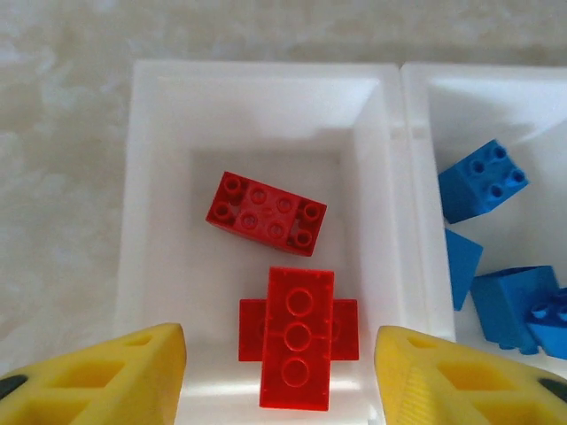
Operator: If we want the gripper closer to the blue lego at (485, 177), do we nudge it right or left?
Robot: right
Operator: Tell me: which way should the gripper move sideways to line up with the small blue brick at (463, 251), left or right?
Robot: right
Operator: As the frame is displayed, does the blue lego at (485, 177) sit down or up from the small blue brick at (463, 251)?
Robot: up
